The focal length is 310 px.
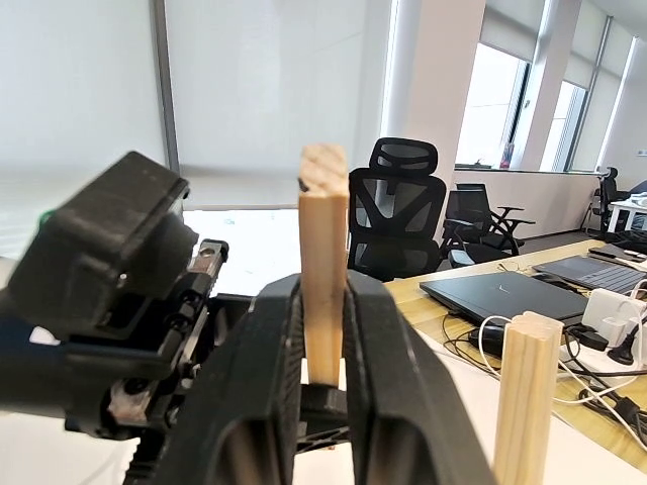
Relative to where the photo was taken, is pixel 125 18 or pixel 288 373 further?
pixel 125 18

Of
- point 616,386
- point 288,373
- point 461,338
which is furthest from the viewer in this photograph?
point 461,338

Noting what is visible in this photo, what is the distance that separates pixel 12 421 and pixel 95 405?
1.346ft

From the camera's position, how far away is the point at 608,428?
395mm

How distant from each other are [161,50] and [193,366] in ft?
5.01

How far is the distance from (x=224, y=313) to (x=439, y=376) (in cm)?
9.7

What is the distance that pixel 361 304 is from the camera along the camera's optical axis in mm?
78

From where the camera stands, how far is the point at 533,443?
0.515ft

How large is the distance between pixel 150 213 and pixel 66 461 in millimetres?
391

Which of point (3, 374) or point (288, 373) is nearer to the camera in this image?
point (288, 373)

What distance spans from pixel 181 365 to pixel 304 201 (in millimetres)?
67

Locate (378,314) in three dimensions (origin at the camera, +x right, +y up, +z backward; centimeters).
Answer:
(1.3, -1.3, -7.4)

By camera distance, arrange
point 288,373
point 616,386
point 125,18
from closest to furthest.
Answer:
point 288,373 → point 616,386 → point 125,18

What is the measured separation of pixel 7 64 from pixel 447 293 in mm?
1589

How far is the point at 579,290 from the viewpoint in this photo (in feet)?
2.72

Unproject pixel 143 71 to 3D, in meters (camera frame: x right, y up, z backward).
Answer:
(-0.710, 0.748, -1.211)

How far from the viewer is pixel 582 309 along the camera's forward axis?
26.38 inches

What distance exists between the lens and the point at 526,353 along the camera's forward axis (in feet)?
0.51

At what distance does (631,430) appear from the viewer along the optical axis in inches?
15.13

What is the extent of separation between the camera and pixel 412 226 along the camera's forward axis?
1.60 m

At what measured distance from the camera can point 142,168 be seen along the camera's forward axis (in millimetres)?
75

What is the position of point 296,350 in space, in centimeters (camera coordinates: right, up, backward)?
(-0.7, -2.2, -7.6)

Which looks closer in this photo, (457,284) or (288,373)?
(288,373)
